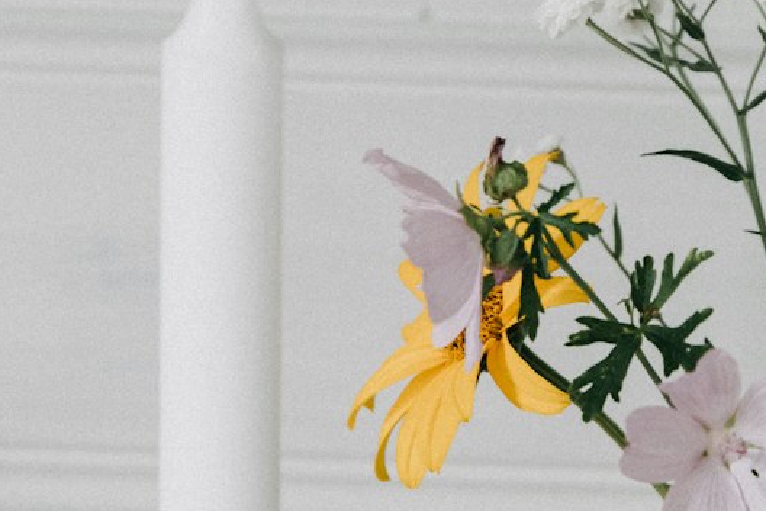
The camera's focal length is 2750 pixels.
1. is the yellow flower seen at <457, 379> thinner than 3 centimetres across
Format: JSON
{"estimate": false}
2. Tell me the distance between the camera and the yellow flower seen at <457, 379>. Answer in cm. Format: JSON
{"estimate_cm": 56.5}
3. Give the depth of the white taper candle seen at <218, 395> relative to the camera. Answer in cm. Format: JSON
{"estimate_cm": 49.9}
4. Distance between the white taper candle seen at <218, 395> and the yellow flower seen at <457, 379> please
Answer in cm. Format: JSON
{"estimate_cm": 7.9}
